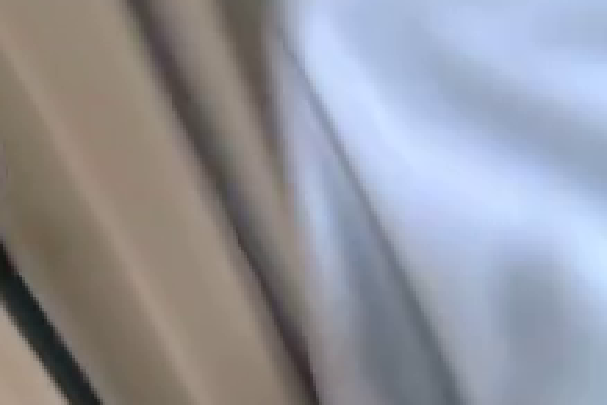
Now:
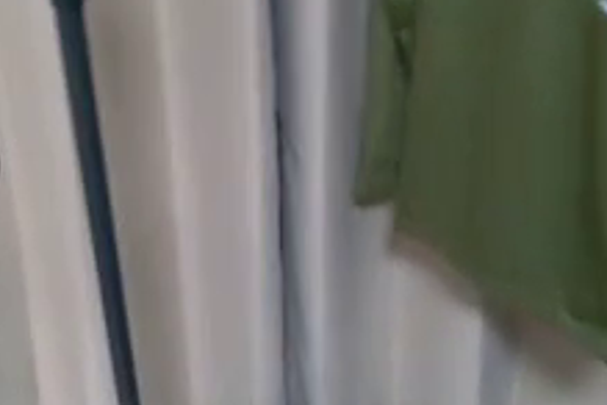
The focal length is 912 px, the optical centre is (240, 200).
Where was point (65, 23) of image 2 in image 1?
[0, 272]
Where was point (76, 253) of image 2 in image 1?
out of view
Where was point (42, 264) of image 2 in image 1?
out of view
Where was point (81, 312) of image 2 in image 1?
out of view
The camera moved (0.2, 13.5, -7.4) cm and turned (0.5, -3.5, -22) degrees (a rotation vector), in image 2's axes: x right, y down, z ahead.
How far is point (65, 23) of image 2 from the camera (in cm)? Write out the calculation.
In image 1: (0, 272)
Lens distortion: small
With the camera's turn undone = (0, 272) rotated by (-0.5, 3.5, 22) degrees = (47, 195)
Parallax in y = 195 - 23 = 172 px
Pixels from centre = 195 - 200 = -5 px
Depth = (focal length × move down - pixels from centre × move ahead) / parallax = (912 × 13.5 - (-5) × (-7.4)) / 172 = (12312 - 37) / 172 = 12275 / 172 = 71.4 cm
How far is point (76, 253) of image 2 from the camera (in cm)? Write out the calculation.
In image 1: out of view, so can't triangulate
Depth ≈ 106.7 cm
